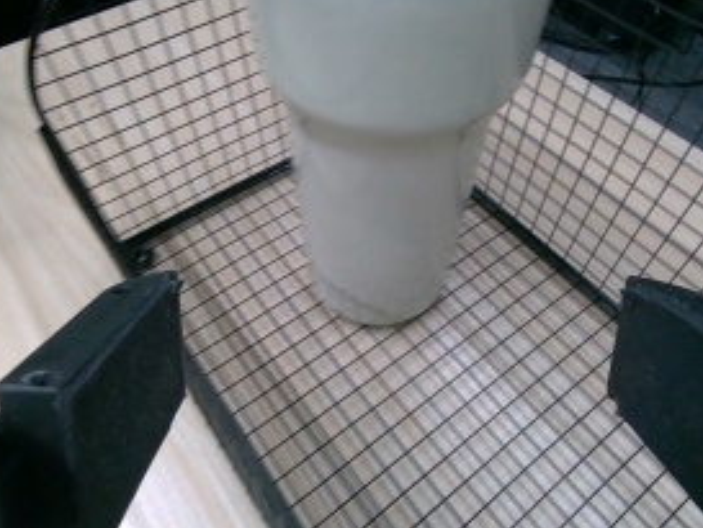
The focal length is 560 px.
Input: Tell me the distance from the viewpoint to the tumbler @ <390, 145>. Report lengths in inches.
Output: approx. 7.3 inches
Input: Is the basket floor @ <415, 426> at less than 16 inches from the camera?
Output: yes
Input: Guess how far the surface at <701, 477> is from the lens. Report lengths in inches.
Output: approx. 3.0 inches
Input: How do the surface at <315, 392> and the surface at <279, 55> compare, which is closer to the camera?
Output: the surface at <279, 55>
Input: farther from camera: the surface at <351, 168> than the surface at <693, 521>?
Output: no
